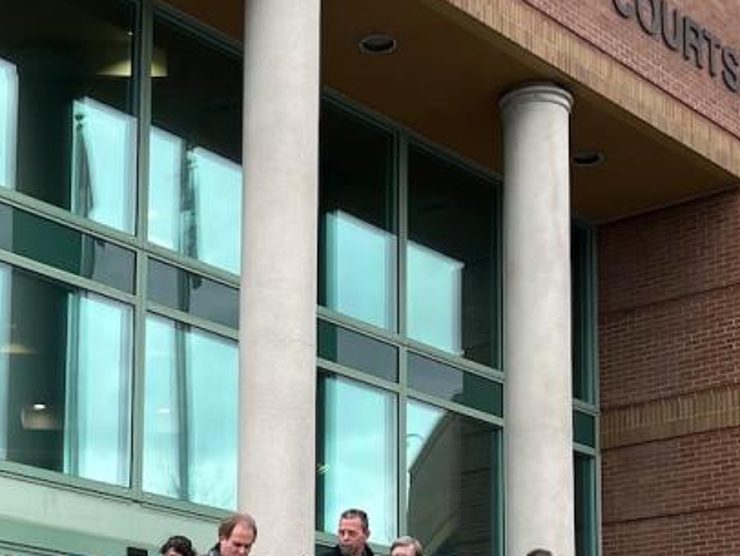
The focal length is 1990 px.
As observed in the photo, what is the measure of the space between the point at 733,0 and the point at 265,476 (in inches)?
352

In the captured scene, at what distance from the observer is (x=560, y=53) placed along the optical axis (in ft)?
57.9

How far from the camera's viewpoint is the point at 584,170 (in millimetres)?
19838

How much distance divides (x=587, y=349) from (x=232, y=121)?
5.64 m

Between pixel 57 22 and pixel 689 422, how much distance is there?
26.2ft

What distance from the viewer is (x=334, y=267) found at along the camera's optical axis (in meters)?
18.0

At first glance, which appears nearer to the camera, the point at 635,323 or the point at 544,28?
the point at 544,28

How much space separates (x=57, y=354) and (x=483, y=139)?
20.0ft

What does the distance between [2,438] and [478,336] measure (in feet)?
21.8

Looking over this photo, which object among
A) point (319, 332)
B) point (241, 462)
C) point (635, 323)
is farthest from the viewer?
point (635, 323)

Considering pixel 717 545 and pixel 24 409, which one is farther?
pixel 717 545

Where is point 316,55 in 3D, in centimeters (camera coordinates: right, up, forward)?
(-41, 166, 1496)

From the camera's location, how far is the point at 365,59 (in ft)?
57.5

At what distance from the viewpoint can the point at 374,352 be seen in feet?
59.2

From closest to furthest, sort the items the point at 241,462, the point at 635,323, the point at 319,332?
the point at 241,462 < the point at 319,332 < the point at 635,323

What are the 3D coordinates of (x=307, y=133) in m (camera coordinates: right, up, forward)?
(-0.47, 1.06, 14.77)

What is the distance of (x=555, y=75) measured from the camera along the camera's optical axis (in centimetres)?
1776

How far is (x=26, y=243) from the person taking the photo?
47.7ft

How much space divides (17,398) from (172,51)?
3.74 m

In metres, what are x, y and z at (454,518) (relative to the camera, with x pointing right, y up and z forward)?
(0.79, -2.25, 18.59)

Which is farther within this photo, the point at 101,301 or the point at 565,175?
the point at 565,175

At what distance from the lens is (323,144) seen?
18.3 meters

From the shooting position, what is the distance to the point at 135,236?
15511 millimetres
